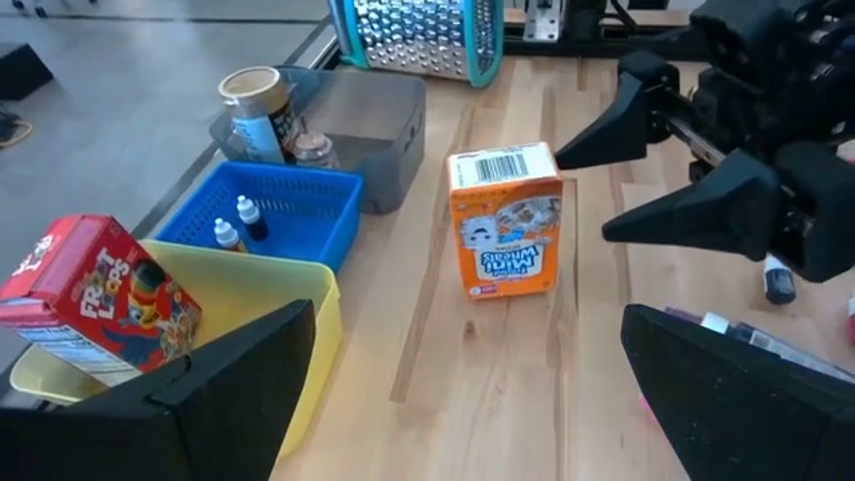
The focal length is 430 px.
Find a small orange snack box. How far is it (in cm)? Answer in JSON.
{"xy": [502, 179], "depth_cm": 27.2}
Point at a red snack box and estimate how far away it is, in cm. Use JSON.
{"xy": [94, 302], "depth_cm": 26.3}
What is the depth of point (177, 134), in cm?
211.2
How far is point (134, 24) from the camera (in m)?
3.08
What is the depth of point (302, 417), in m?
0.29
